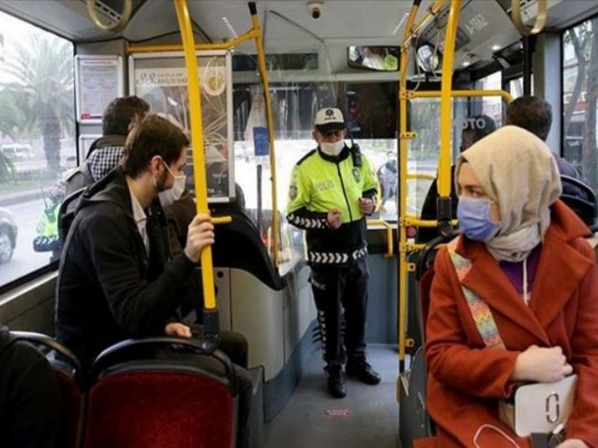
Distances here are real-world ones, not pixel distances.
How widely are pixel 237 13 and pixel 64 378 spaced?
7.97 feet

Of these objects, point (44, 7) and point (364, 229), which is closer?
point (44, 7)

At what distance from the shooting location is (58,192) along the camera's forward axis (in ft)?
10.9

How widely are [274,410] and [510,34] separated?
8.25 ft

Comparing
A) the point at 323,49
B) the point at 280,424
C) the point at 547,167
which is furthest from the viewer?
the point at 323,49

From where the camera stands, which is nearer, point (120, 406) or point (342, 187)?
point (120, 406)

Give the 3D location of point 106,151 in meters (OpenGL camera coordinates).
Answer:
(-0.84, 0.32, -2.71)

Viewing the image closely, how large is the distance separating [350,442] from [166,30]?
2.52m

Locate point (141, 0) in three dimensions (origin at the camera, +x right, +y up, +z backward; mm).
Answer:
(-564, 802, -2225)

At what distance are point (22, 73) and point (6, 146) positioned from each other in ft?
1.26

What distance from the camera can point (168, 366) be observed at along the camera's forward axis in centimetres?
178

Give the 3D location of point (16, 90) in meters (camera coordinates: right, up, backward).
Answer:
(-1.31, 0.62, -2.87)

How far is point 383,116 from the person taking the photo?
4774 millimetres

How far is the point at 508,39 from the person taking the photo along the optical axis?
371 centimetres

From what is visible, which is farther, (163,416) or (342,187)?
(342,187)

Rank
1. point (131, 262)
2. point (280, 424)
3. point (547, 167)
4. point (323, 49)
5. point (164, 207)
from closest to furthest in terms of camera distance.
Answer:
point (547, 167), point (131, 262), point (164, 207), point (280, 424), point (323, 49)

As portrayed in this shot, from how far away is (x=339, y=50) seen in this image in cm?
460

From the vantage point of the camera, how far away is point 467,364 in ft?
5.25

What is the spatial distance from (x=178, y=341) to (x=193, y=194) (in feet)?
5.59

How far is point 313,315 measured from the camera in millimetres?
4693

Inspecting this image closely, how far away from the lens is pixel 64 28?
10.0ft

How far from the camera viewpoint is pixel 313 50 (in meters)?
4.33

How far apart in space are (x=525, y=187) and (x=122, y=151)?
1.75 m
